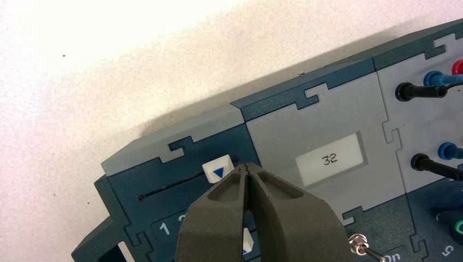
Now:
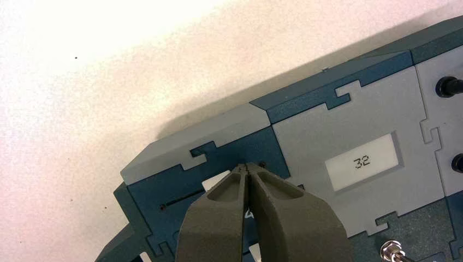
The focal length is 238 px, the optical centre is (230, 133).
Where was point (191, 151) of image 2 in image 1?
[169, 145]
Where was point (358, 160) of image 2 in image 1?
[326, 158]
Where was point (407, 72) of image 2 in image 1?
[369, 78]
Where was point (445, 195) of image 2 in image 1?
[405, 191]
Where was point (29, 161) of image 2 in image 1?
[12, 155]
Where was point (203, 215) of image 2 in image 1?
on the gripper
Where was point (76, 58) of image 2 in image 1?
[64, 55]
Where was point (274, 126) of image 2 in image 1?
[247, 123]
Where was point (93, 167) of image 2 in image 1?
[77, 163]
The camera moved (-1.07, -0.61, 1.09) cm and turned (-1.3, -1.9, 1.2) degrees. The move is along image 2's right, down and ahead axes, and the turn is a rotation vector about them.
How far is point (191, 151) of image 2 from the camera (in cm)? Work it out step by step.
Same point in image 1: (169, 145)
Lens distortion: small
Without the rotation = (169, 145) rotated by (1.3, 1.9, -1.2) degrees = (178, 141)
Shift in x = 178 - 191 = -13 px
Pixels from centre = 178 - 230 = -52 px
Depth = (focal length × move right - pixels from centre × move ahead) / shift = (238 × (-1.07) - (-52) × 1.09) / (-13) = (-254.66 - (-56.68)) / (-13) = -197.98 / (-13) = 15.2 cm
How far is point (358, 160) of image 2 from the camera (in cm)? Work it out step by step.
Same point in image 1: (326, 158)
Lens distortion: small
Without the rotation = (326, 158) rotated by (1.3, 1.9, -1.2) degrees = (336, 151)
Shift in x = 336 - 358 = -22 px
Pixels from centre = 336 - 230 = 106 px
Depth = (focal length × move right - pixels from centre × move ahead) / shift = (238 × (-1.07) - 106 × 1.09) / (-22) = (-254.66 - 115.54) / (-22) = -370.2 / (-22) = 16.8 cm
